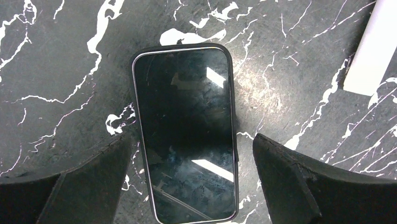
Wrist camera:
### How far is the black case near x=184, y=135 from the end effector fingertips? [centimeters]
About 0.8 cm straight-line.

